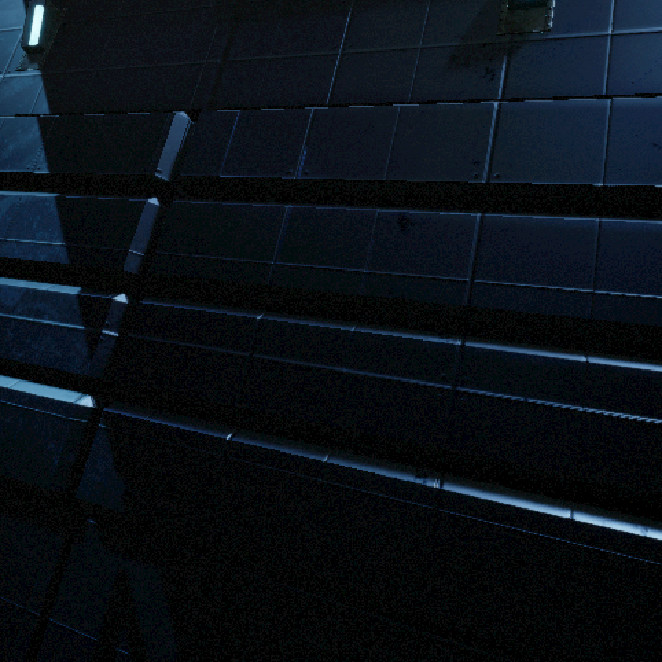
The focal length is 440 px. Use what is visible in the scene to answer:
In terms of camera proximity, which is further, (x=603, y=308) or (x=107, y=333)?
(x=107, y=333)

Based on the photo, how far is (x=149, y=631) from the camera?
318 centimetres

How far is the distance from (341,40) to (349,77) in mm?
468

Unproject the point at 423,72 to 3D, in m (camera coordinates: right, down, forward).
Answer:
(0.82, -2.24, 3.84)

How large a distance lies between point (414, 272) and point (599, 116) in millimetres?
1680

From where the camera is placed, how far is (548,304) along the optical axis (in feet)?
9.05

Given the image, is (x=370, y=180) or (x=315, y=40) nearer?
(x=370, y=180)

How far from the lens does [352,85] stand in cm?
404

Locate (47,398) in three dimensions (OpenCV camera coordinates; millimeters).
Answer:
(-2371, 577, 3804)

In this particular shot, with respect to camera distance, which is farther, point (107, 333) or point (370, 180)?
point (107, 333)

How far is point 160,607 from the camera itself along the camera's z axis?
10.5 feet

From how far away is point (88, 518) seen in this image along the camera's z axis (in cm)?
360

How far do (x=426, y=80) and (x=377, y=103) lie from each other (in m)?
0.46

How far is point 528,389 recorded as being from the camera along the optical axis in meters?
2.65

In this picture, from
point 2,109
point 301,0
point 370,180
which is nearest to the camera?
point 370,180

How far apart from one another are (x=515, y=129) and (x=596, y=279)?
1276 mm

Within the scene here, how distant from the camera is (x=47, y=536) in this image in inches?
145

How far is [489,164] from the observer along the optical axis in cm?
317

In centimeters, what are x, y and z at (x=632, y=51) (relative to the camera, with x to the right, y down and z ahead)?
(231, -213, 330)

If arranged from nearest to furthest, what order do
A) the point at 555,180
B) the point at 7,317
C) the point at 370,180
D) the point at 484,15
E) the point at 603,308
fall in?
the point at 603,308 → the point at 555,180 → the point at 370,180 → the point at 484,15 → the point at 7,317

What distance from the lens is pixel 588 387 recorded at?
255 centimetres

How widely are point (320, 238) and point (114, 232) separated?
2.01 m

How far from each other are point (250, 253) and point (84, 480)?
2178 millimetres
